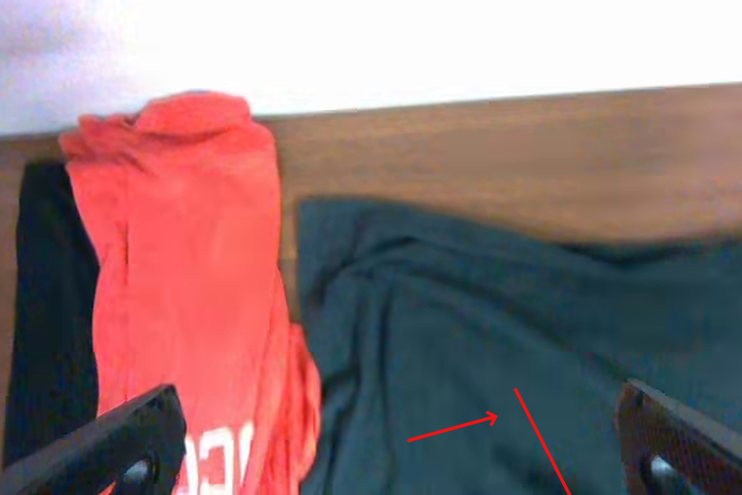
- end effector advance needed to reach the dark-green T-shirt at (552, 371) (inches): 9
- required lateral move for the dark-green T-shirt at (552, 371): right
